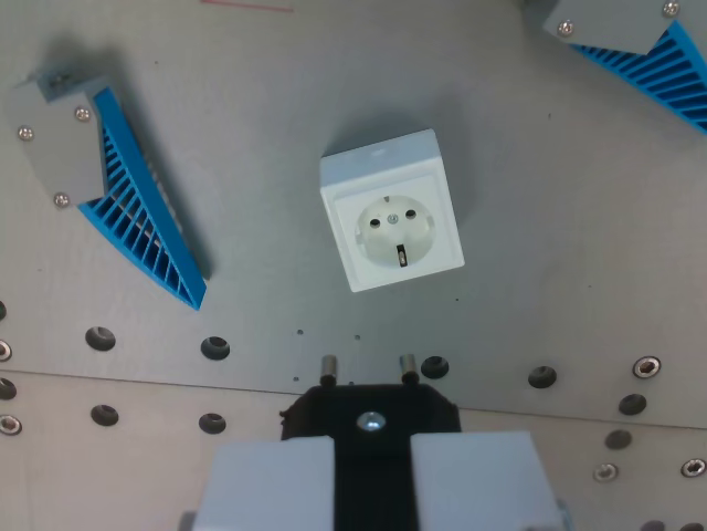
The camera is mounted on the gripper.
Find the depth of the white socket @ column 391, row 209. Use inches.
around 13.4 in
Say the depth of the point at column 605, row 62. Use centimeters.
around 31.4 cm
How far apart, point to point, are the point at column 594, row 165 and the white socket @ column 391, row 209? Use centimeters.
around 11.8 cm
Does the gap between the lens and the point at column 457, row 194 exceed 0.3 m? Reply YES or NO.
YES
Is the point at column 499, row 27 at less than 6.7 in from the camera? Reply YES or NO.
NO
